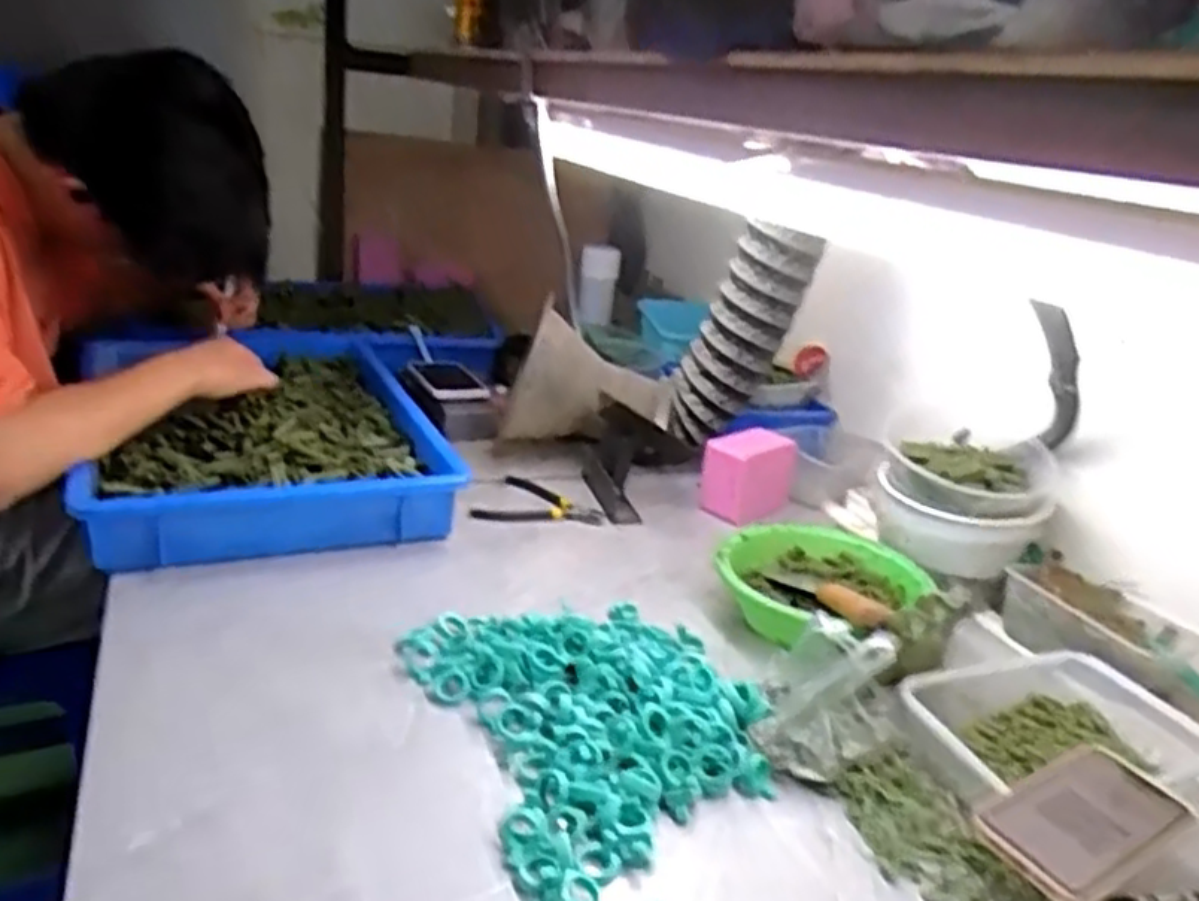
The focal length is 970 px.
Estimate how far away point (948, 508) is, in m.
0.925
